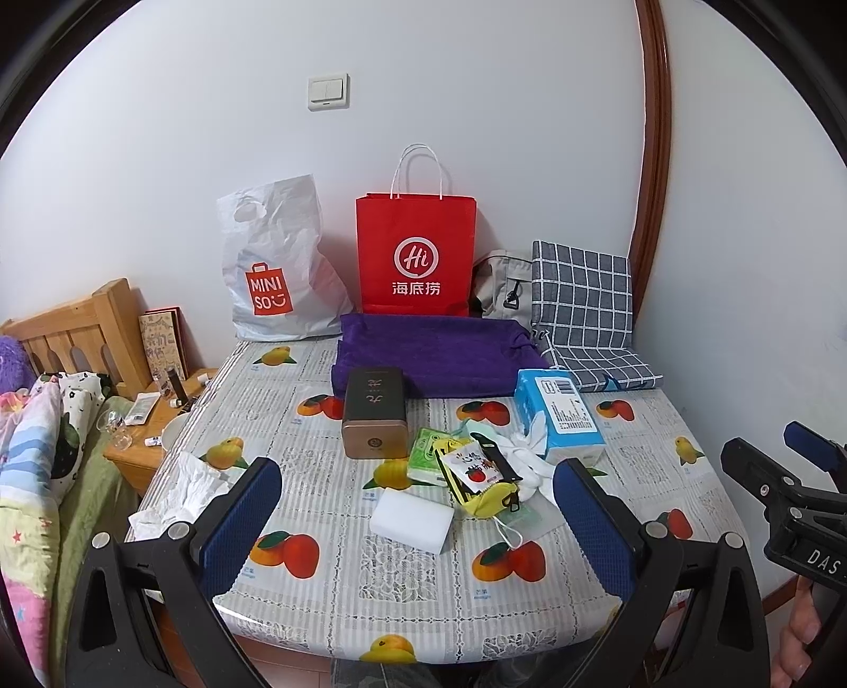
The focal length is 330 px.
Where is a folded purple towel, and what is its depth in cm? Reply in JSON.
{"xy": [434, 351], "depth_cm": 60.9}
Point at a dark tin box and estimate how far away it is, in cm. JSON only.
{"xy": [375, 413], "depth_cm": 39.1}
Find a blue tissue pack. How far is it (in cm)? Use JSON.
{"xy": [561, 416], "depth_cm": 40.1}
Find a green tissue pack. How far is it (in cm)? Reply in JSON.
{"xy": [426, 461], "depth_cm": 37.7}
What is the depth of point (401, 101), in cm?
51.3
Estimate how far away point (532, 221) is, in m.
0.68
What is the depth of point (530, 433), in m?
0.40
